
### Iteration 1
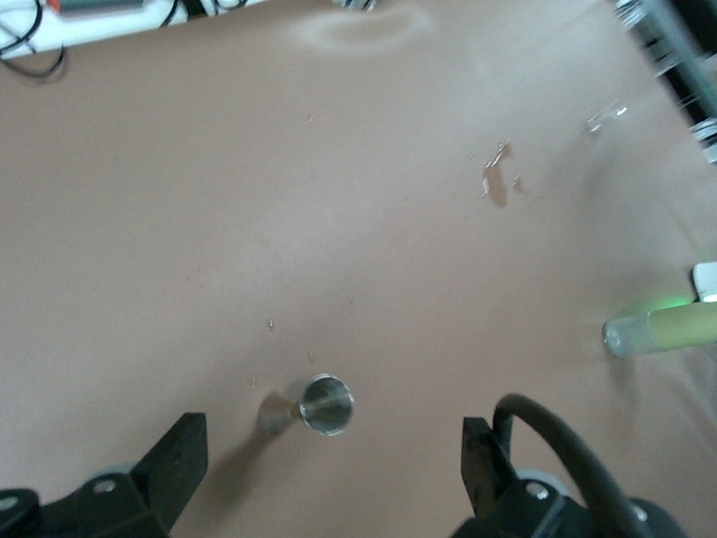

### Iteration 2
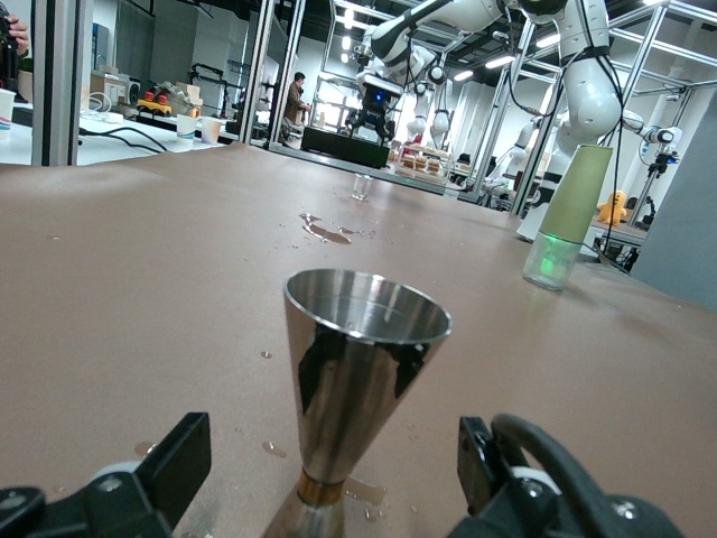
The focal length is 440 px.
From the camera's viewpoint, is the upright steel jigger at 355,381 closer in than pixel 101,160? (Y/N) Y
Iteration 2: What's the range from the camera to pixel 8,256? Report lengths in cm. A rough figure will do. 35 centimeters
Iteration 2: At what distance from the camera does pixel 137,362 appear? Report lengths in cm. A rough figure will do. 26 centimeters
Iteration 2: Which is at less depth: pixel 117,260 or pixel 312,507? Pixel 312,507
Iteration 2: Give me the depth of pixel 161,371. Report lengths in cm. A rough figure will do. 26 centimeters
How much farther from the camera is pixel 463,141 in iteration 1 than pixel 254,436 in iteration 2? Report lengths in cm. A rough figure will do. 55 centimeters
